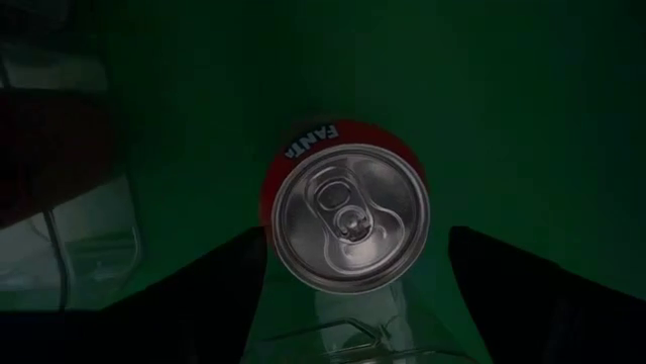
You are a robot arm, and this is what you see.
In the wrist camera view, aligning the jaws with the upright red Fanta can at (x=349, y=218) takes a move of 0.002 m to the left and 0.006 m up.
